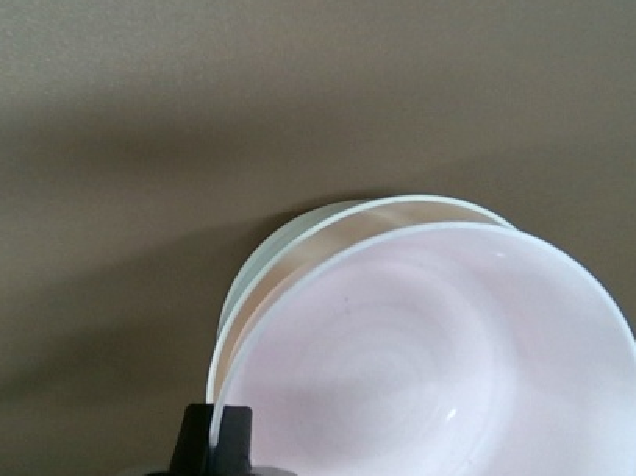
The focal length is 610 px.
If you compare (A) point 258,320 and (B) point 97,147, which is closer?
(A) point 258,320

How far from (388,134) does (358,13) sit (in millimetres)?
42

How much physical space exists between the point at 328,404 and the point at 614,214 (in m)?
0.137

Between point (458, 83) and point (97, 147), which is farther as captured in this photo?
point (458, 83)

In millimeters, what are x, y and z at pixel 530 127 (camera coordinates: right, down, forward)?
(77, -41, 227)

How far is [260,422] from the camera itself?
7.76 inches

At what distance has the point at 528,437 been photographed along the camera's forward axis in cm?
19.9

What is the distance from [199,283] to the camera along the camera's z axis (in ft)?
0.671

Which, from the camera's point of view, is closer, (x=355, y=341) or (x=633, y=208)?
(x=355, y=341)

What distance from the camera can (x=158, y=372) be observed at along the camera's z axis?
20.9 cm

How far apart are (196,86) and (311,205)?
0.184 feet

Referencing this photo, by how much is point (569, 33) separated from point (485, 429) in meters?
0.141

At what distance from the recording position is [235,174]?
0.197m

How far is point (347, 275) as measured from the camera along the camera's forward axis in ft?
0.641

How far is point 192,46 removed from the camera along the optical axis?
181 millimetres

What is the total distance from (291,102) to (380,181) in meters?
0.043

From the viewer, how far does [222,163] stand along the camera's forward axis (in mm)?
195

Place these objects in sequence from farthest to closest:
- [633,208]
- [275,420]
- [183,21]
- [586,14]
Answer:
1. [633,208]
2. [586,14]
3. [275,420]
4. [183,21]

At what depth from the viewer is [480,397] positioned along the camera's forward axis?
0.211m

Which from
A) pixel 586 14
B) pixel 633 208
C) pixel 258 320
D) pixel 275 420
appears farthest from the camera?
pixel 633 208

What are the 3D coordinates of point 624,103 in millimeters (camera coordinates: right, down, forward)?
(114, -51, 237)

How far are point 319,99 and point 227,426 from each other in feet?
0.353

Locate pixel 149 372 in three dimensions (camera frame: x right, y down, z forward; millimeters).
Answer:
(-59, 47, 208)
